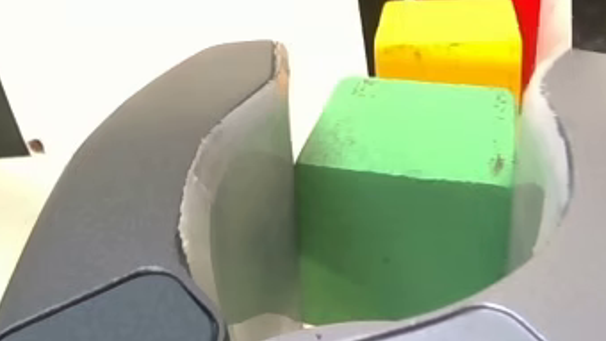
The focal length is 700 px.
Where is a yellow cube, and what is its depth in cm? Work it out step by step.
Location: (462, 41)
Opposite edges: (375, 49), (521, 49)
Apparent span = 521 − 375 = 146 px
Real span ≈ 4.0 cm
Distance = focal length × real span / apparent span = 700 × 4.0 / 146 = 19.2 cm
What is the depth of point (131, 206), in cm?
8.3
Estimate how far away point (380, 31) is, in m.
0.208
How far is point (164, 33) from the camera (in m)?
0.296
